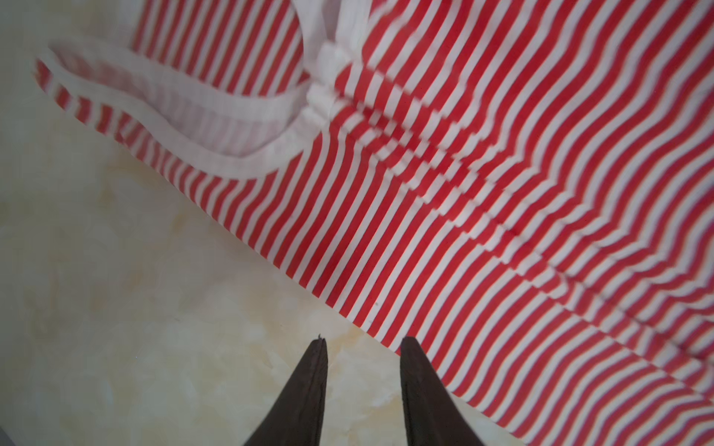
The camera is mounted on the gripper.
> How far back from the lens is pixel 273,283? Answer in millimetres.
~170 millimetres
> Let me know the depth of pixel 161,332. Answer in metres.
~0.196 metres
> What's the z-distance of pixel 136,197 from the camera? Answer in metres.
~0.181 metres
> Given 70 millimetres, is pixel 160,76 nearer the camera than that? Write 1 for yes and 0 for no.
0
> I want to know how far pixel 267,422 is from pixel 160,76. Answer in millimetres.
~196 millimetres
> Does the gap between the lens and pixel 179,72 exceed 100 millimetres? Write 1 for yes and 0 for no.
1
